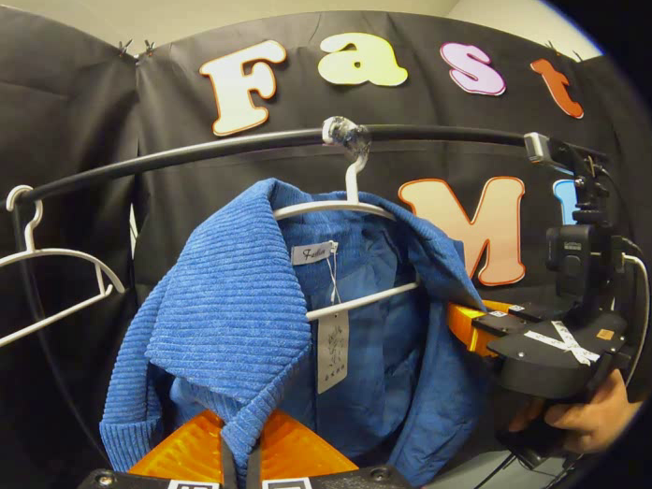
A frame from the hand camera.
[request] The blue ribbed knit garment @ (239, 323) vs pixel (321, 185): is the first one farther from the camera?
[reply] no
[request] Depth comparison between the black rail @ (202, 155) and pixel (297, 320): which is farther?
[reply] the black rail @ (202, 155)
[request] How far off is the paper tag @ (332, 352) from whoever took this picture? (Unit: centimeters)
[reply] 26.8 cm
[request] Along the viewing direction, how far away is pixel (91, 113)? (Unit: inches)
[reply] 21.7 in
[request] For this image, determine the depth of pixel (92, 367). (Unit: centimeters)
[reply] 55.9 cm
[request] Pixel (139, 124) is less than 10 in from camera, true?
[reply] no
